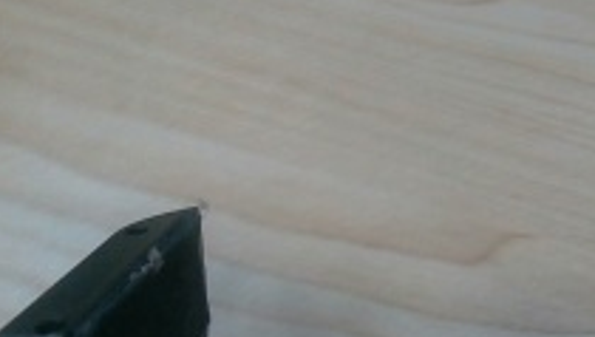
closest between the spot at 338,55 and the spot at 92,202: spot at 92,202
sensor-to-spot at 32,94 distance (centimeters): 15.8
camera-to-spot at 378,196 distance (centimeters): 14.6
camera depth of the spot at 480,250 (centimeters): 13.8
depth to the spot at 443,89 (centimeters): 17.3
